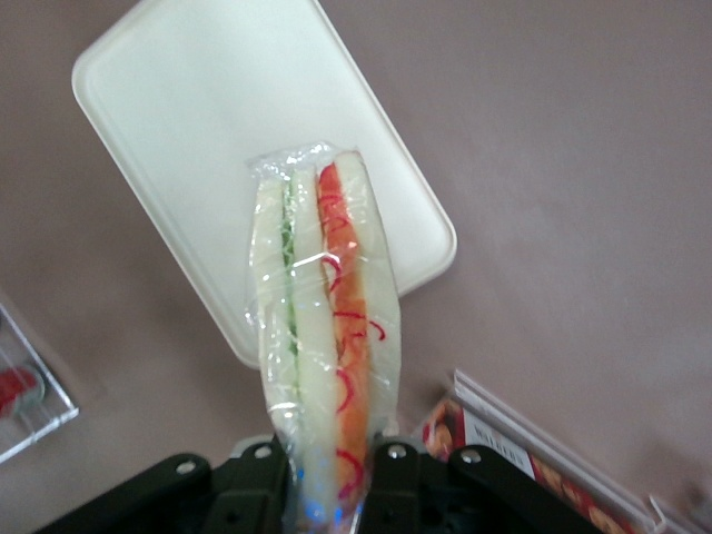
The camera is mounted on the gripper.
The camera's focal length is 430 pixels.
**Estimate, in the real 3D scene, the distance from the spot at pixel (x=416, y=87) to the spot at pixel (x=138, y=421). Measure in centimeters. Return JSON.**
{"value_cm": 49.3}

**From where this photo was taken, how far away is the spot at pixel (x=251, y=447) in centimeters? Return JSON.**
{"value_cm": 11.1}

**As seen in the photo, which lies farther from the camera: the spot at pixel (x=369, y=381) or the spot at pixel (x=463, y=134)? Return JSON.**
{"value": "spot at pixel (x=463, y=134)"}

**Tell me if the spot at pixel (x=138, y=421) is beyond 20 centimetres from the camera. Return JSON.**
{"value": true}

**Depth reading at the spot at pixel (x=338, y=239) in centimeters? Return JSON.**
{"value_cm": 14.6}

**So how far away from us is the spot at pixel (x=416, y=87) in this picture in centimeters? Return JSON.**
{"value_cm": 40.2}

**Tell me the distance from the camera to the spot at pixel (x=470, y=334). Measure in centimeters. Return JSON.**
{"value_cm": 43.0}

